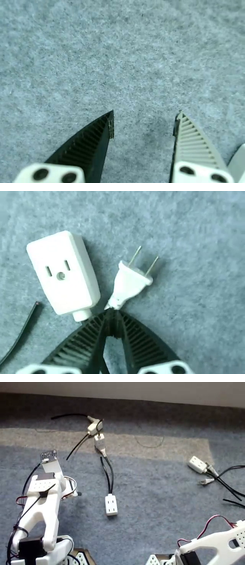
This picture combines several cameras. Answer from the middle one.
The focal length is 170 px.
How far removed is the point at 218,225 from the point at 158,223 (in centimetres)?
4.6

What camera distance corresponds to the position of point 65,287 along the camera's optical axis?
123 millimetres

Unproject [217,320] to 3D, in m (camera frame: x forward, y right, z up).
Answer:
(0.142, 0.074, -0.031)

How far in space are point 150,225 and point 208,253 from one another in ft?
0.167

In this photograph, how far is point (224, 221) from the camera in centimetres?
13.3

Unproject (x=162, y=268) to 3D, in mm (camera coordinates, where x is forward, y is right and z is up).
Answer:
(138, 29, 12)

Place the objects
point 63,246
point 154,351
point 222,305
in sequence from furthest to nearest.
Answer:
point 222,305
point 63,246
point 154,351

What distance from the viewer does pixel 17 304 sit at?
0.480 feet

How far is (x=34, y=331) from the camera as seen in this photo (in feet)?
0.487

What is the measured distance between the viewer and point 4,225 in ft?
0.452

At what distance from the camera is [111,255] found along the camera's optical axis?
0.454 ft

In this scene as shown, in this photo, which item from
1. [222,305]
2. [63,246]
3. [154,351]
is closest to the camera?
[154,351]

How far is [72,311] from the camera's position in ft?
0.415

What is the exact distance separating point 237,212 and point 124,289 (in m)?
0.104

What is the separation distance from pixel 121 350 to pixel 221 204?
0.141 m

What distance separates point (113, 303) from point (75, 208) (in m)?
0.081

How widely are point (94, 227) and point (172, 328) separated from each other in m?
0.104

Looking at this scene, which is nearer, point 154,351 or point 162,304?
point 154,351

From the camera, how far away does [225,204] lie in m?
0.131

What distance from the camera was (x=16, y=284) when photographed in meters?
0.144

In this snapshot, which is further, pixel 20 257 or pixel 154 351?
pixel 20 257

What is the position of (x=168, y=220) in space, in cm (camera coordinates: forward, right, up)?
(13.4, 3.2, 4.8)
